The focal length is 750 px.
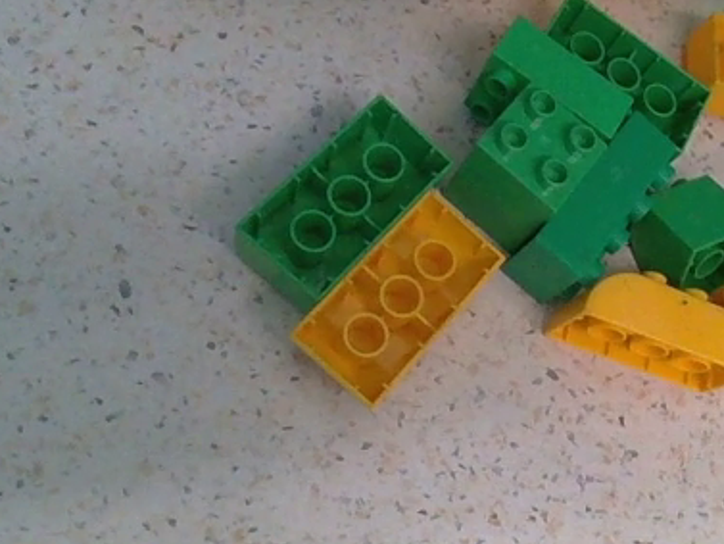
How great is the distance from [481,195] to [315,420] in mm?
88

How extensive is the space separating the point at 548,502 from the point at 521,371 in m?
0.043

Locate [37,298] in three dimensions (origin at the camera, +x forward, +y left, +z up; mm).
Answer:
(225, 91, -8)

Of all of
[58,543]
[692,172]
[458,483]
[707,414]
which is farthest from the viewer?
[692,172]

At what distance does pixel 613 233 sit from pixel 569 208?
1.6 centimetres

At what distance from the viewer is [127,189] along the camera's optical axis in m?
0.240

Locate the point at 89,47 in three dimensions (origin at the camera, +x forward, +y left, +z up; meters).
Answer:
(0.252, 0.084, 0.069)

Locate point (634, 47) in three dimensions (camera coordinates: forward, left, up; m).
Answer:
(0.268, -0.099, 0.082)

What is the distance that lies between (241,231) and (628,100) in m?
0.134

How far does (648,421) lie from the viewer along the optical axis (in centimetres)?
24.5

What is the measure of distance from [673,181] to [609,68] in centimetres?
4.6

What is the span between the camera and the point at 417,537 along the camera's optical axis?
0.220 m

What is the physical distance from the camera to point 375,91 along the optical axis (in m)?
0.266

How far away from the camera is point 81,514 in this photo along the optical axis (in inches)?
8.20

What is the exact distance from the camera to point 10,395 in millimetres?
215

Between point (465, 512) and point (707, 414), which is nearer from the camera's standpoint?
point (465, 512)

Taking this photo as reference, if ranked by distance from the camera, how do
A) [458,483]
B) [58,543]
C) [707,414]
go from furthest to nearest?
[707,414], [458,483], [58,543]

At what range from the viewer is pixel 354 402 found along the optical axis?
23.1 centimetres

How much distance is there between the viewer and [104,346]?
0.224 metres

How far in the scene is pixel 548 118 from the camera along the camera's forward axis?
8.89 inches

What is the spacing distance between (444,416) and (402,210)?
0.217 ft

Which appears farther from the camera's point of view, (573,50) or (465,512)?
(573,50)

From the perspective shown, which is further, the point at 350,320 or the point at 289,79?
the point at 289,79
